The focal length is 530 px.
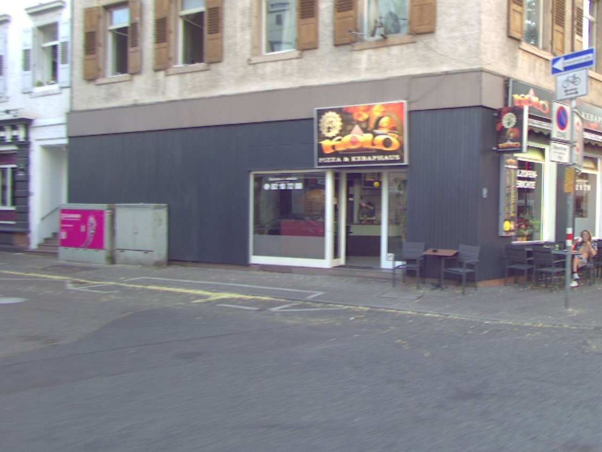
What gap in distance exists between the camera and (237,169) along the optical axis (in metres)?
13.4

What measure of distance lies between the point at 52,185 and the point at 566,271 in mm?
16090

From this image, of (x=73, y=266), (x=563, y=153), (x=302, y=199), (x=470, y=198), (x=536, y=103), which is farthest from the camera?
(x=302, y=199)

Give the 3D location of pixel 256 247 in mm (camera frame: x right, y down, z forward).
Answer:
(-1089, 510, 13333)

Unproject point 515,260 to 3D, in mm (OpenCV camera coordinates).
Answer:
(4654, 735, 11032)

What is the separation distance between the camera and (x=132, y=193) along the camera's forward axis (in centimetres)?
1546

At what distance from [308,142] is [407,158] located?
254cm

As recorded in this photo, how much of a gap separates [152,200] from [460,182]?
337 inches

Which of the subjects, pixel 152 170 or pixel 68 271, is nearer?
pixel 68 271

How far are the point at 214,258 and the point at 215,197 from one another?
155cm

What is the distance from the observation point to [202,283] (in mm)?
11532

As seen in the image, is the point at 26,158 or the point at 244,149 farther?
the point at 26,158

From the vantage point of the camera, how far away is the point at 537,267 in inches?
405

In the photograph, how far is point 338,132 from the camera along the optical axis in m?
11.6

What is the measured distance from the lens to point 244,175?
43.7ft

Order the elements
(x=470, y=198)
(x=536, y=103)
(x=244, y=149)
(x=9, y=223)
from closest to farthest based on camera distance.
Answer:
(x=470, y=198)
(x=536, y=103)
(x=244, y=149)
(x=9, y=223)

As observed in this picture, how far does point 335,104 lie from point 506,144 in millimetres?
3804

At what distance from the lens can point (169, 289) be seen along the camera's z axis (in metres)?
11.0

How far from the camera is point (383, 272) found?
11481mm

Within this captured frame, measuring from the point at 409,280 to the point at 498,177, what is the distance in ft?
9.18

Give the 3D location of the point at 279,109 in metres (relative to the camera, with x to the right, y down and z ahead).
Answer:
(-0.50, -2.69, 12.70)

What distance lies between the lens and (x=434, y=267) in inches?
426

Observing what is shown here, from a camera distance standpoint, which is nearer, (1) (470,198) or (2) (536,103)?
(1) (470,198)
